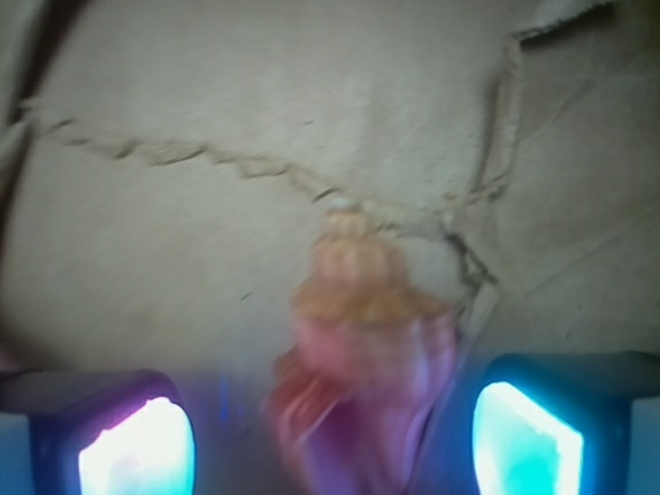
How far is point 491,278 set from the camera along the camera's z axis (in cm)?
8.1

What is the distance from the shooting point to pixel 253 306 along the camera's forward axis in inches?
3.14

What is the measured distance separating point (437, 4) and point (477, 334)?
0.075 meters

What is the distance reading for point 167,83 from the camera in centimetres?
8.4

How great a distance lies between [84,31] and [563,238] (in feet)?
0.399

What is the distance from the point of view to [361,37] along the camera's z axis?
0.088m

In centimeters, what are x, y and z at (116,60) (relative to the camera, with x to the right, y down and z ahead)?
(-5.0, -4.4, 8.4)

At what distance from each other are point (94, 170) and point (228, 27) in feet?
0.148

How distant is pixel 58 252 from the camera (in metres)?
0.080

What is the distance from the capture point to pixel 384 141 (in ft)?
0.280

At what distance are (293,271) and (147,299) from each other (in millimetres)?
32

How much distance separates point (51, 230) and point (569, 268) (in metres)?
0.115

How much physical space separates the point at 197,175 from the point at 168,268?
0.070 ft

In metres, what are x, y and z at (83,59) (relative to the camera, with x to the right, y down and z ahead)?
(-0.059, -0.045, 0.085)

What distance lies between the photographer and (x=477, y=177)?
84 mm

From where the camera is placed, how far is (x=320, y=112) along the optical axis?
85 mm

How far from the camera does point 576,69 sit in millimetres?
88

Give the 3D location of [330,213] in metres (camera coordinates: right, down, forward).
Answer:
(0.000, -0.007, 0.082)
